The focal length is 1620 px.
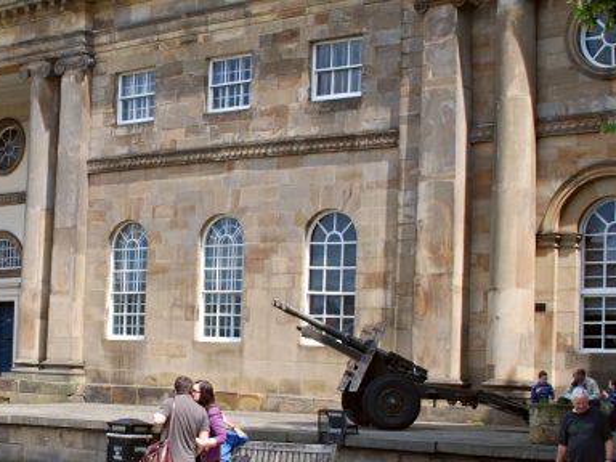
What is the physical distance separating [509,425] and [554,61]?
580cm

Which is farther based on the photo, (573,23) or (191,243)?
(191,243)

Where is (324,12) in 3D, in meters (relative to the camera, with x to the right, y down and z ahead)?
(0.29, -3.91, 29.07)

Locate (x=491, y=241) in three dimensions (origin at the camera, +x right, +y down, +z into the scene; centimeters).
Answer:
(290, 17, 2616)

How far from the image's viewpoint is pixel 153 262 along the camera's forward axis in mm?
31421

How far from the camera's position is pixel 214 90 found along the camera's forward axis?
1212 inches

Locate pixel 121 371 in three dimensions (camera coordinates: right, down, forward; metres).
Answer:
(-3.67, 2.77, 31.68)

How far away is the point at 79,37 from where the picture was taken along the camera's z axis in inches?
1274

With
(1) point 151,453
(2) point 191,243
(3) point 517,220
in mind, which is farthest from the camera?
(2) point 191,243

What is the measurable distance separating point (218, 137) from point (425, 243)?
545 centimetres

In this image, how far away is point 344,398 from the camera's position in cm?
2279

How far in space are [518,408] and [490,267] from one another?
344 cm

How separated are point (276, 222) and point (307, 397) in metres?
3.27

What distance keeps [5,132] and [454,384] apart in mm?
16089

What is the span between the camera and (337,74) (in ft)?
95.6

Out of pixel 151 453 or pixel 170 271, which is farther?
pixel 170 271

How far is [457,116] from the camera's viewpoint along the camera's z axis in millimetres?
26750

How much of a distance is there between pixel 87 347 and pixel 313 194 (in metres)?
6.28

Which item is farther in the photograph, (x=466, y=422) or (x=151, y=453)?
(x=466, y=422)

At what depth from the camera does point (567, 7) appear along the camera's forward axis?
26.1 m

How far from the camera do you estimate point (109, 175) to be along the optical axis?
32355mm

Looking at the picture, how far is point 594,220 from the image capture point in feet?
85.3

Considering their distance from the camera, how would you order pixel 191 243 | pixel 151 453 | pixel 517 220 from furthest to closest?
pixel 191 243 > pixel 517 220 > pixel 151 453
